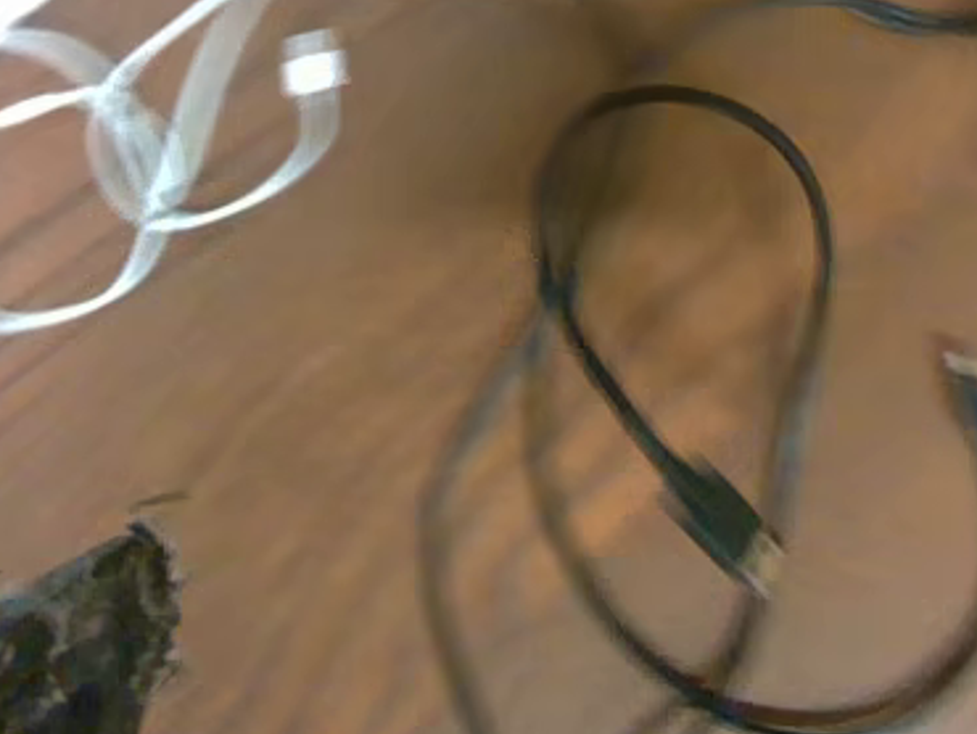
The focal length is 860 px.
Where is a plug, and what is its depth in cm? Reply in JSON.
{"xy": [708, 508], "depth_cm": 28.7}
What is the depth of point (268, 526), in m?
0.31
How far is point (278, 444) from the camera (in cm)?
31.8
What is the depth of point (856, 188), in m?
0.31
